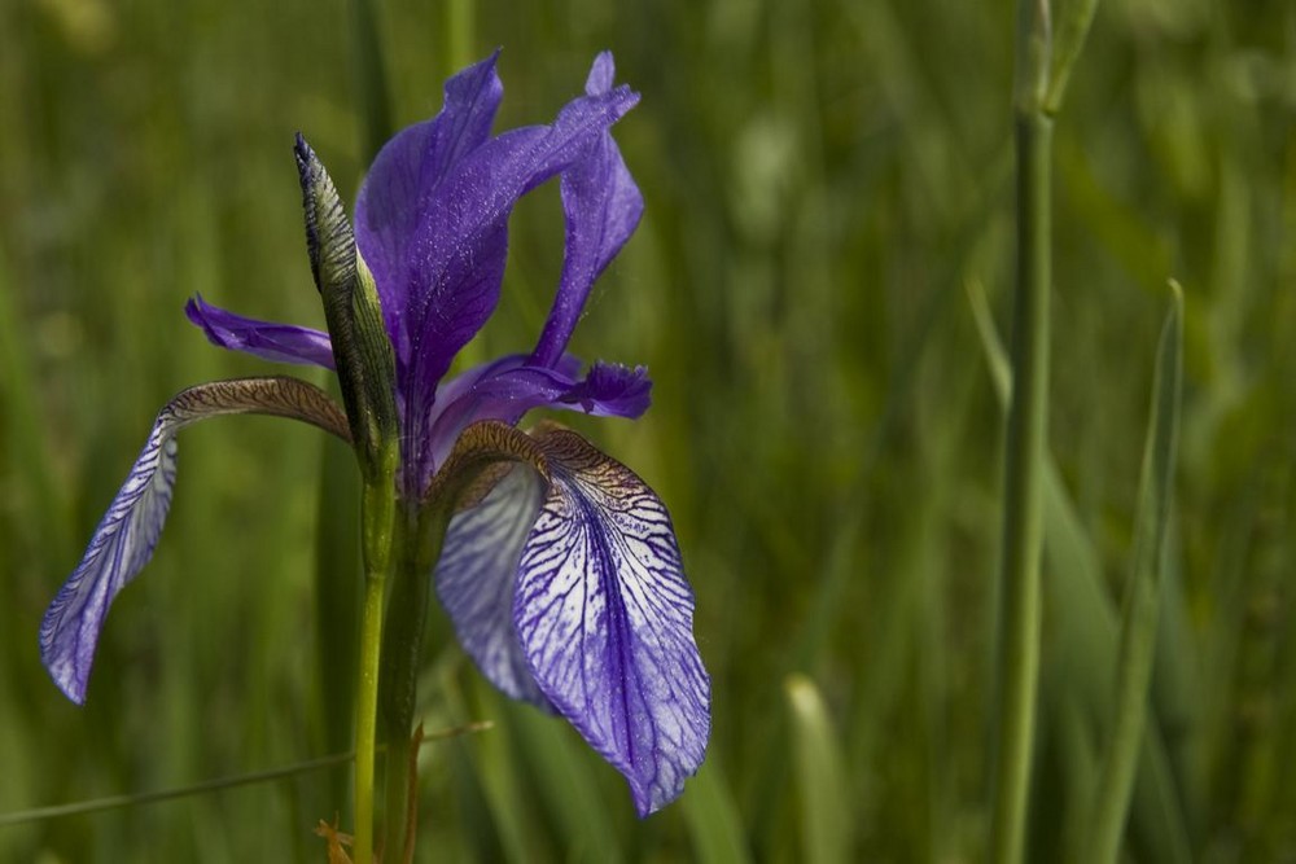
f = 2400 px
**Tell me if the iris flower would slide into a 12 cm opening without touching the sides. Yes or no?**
yes

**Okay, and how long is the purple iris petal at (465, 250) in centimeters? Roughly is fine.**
5 cm

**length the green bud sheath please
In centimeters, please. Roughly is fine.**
3 cm

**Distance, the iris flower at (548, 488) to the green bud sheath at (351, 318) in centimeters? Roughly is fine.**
3 cm

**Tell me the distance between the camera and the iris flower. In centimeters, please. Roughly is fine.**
26 cm

